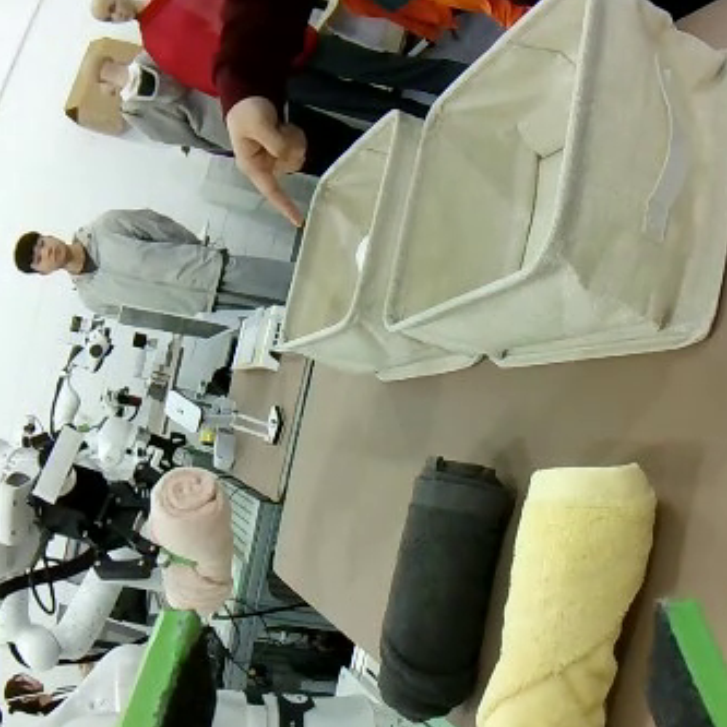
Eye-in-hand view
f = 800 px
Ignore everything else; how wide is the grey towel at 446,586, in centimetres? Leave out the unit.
8.0

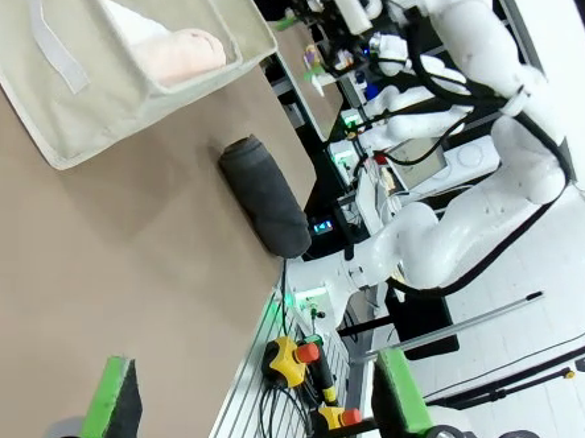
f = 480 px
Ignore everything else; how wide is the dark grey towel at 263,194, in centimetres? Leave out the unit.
8.0

